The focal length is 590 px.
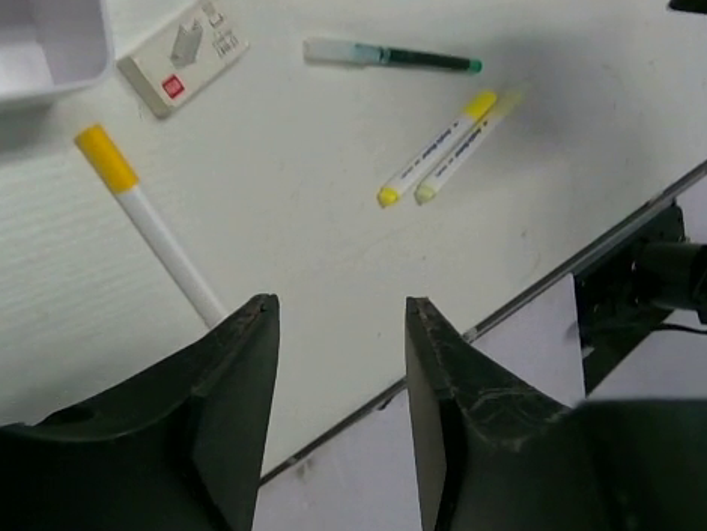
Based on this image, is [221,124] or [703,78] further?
[703,78]

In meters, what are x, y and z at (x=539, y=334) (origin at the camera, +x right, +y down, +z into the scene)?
(0.151, 0.056, 0.479)

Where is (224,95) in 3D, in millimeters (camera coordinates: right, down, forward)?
(-65, -85, 294)

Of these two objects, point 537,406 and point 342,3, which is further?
point 342,3

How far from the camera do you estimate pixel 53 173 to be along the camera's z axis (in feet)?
0.819

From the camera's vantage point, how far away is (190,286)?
292 millimetres

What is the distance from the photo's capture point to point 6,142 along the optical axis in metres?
0.238

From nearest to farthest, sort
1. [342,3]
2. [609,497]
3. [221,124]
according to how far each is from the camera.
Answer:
[609,497]
[221,124]
[342,3]

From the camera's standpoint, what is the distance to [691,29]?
61.2 centimetres

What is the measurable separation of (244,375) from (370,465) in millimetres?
293

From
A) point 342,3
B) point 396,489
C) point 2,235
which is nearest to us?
point 2,235

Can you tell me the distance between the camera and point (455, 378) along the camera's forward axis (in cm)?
9.1

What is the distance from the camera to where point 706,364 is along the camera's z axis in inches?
27.95

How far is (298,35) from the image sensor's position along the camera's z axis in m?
0.317

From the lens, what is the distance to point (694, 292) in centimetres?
49.5

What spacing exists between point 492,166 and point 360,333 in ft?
0.533

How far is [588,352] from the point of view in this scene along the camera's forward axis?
53.1 centimetres

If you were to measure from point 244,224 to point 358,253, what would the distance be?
7.9cm

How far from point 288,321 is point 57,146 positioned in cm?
14.5

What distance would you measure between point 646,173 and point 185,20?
18.93 inches

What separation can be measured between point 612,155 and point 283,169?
1.157ft

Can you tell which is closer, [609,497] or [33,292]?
[609,497]

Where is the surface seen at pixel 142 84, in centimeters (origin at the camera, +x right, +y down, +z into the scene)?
(-9.4, -8.0, 26.0)
